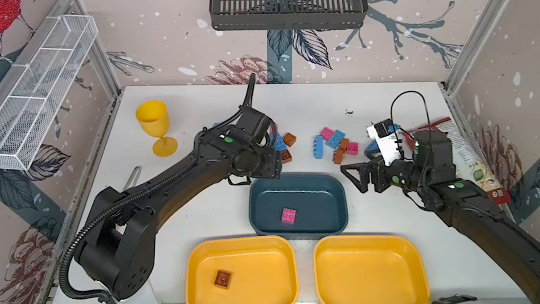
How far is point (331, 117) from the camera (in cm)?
118.7
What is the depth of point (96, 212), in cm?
47.4
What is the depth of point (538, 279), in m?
0.445
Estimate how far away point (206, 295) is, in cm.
81.0
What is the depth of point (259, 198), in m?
0.960
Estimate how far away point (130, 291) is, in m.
0.481
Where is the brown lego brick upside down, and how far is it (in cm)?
(222, 278), 81.2 cm
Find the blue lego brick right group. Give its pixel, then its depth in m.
(337, 136), 1.106 m
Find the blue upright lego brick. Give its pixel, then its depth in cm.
(319, 146), 106.2 cm
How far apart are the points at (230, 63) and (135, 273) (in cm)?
85.3
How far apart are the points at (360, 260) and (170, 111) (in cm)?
71.5
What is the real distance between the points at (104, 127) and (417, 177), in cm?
100.1
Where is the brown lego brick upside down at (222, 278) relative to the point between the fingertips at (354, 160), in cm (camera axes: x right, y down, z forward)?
-31.1, 26.8, -2.8
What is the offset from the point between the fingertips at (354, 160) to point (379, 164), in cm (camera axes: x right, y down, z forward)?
2.6, -0.5, -10.5
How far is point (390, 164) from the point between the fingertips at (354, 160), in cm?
10.9
